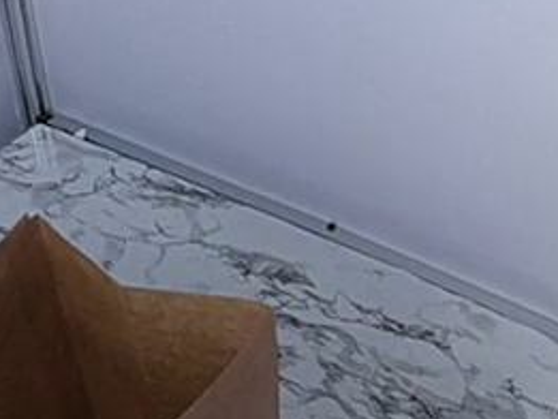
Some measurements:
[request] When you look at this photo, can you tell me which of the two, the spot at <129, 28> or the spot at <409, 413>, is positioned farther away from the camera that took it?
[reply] the spot at <129, 28>
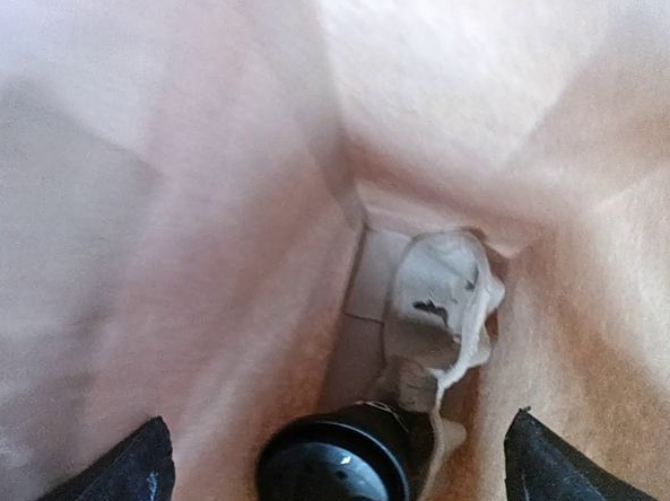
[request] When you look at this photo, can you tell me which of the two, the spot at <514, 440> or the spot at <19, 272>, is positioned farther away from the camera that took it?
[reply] the spot at <514, 440>
